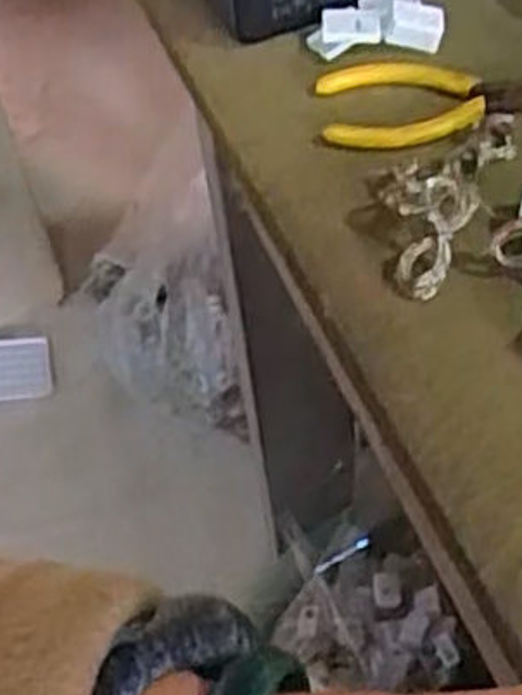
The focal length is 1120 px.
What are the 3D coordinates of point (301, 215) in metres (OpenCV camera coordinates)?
(0.017, -0.053, 0.454)

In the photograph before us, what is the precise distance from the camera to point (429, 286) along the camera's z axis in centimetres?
41.8

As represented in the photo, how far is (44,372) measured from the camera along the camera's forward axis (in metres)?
1.300

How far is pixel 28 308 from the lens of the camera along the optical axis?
4.390ft

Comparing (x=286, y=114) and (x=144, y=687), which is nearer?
(x=144, y=687)

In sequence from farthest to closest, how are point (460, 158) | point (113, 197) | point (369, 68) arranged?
point (113, 197), point (369, 68), point (460, 158)

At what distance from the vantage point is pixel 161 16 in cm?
55.5

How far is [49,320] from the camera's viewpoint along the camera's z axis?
1349mm

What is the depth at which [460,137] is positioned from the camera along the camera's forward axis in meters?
0.465

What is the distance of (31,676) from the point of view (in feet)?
0.767

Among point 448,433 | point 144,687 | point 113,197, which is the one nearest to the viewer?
point 144,687

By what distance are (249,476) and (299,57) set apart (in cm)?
72.0

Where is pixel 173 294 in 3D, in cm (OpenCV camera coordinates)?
(-8.9, -5.4, 115.8)

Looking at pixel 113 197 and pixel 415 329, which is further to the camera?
pixel 113 197

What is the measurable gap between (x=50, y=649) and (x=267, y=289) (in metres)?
0.501

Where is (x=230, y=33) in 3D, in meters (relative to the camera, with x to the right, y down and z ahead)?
(-0.014, -0.145, 0.524)

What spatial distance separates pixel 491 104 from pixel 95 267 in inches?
36.23

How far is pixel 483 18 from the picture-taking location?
520 mm

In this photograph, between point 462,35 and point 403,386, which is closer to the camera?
point 403,386

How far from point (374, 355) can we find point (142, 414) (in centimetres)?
83.7

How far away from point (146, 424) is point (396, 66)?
30.61 inches

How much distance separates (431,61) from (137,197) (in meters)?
1.101

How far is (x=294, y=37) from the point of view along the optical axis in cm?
51.9
